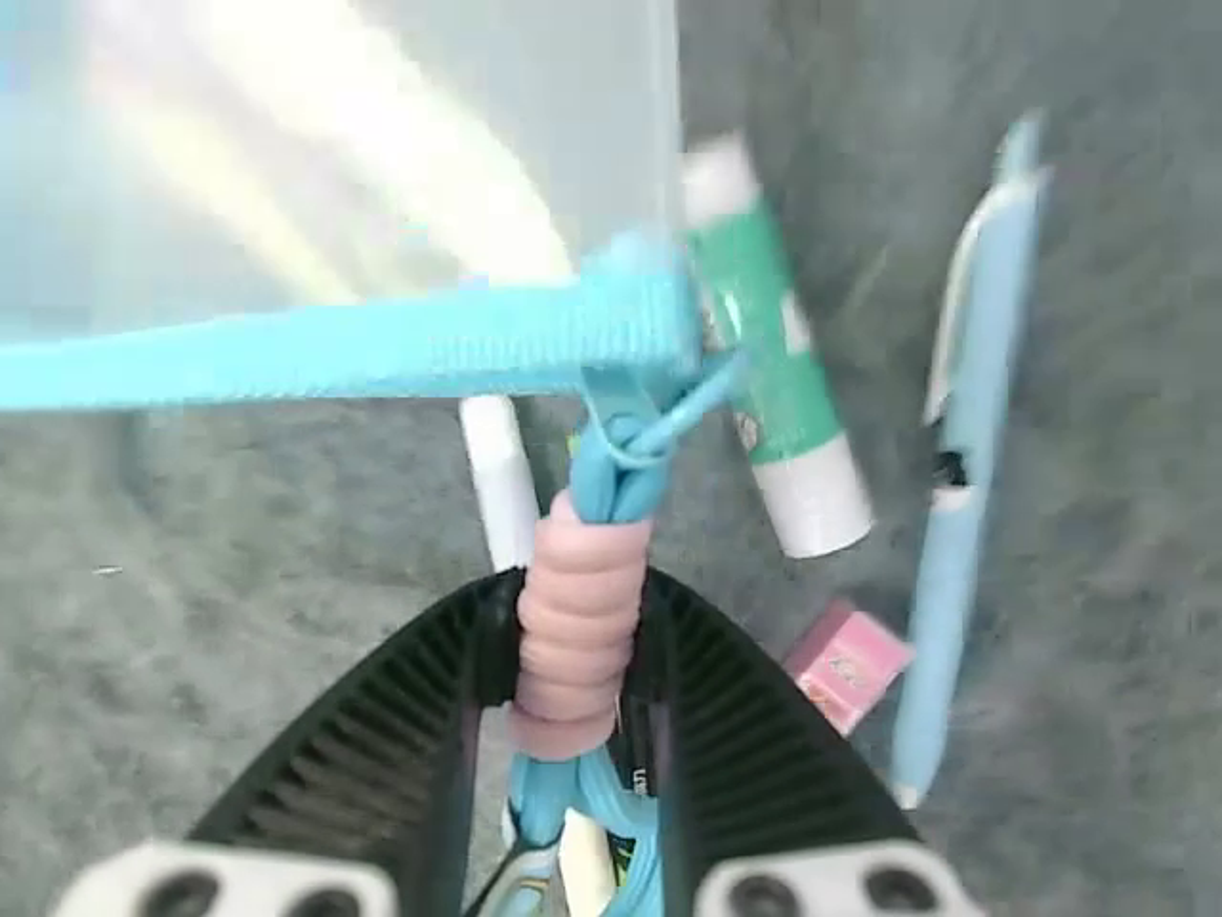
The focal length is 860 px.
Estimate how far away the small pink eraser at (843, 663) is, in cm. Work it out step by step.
Real size ≈ 2.1 cm
Endpoints: (807, 633), (883, 696)
Size in pixels = √((883 − 807)² + (696 − 633)²) = 99 px
Depth = focal length × real size ÷ size in pixels = 860 × 2.1 ÷ 99 = 18.2 cm
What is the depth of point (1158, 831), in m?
0.207
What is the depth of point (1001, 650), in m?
0.197
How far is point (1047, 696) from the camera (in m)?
0.200
